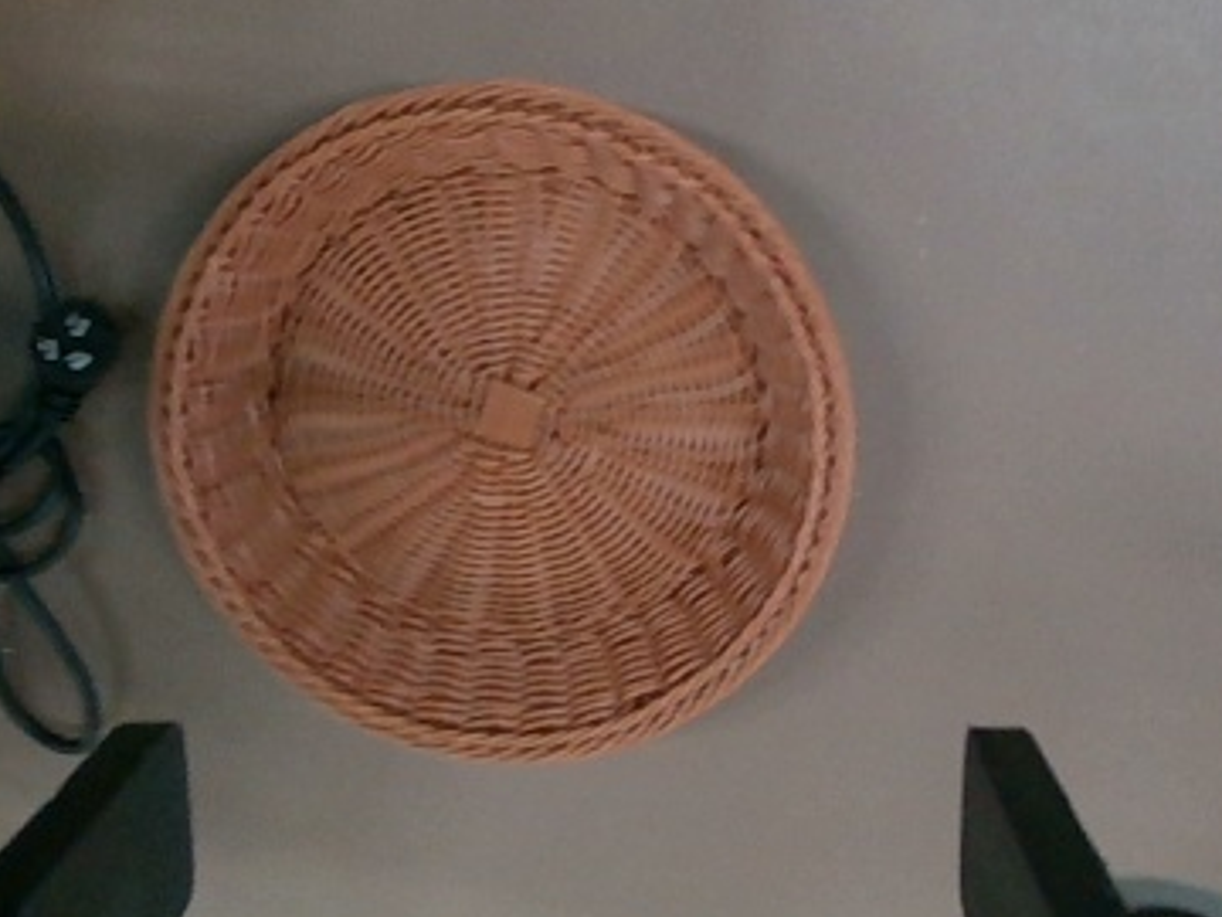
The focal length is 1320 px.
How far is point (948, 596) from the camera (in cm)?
60.9
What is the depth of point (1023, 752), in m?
0.14
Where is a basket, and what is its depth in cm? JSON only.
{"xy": [507, 422], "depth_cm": 58.1}
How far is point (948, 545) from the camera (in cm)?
60.4
